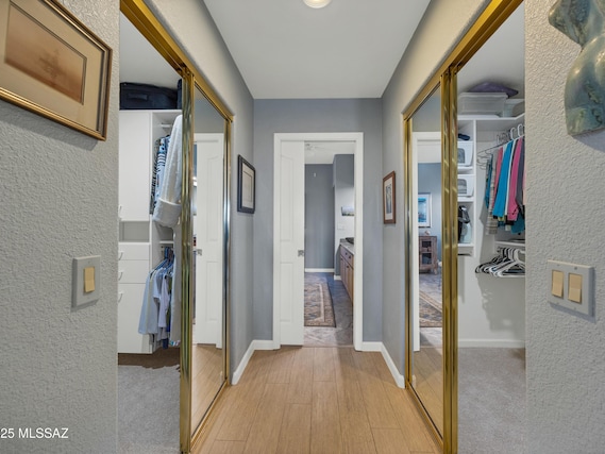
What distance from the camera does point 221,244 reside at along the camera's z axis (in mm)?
2181

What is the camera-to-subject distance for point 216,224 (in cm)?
210

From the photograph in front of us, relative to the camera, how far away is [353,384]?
88.8 inches

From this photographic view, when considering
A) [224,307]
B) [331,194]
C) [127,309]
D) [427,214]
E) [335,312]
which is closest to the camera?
[127,309]

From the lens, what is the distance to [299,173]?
3.01m

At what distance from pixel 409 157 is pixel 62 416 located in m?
2.23

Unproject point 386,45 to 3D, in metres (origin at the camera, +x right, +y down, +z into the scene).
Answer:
(0.62, -1.33, 2.06)

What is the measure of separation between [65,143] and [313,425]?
192cm

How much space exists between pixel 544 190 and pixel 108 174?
1277 mm

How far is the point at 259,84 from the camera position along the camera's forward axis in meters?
2.66

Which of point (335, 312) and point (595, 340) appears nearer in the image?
point (595, 340)

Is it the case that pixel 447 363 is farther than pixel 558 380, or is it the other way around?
pixel 447 363

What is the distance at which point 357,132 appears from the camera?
2.89 meters

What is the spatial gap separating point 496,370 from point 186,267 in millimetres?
2279

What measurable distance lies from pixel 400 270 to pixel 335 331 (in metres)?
1.51

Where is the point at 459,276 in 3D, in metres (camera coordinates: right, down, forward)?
(1.33, 0.42, 2.35)

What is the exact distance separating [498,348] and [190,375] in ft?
7.52

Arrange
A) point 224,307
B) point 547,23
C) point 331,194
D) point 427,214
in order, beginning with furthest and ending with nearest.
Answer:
point 331,194
point 224,307
point 427,214
point 547,23

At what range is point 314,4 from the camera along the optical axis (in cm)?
169

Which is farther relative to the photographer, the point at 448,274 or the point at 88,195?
the point at 448,274

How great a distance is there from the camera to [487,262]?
2.26 m

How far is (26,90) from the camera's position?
2.07 feet

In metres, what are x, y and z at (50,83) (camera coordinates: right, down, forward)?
(-0.57, -0.33, 0.68)
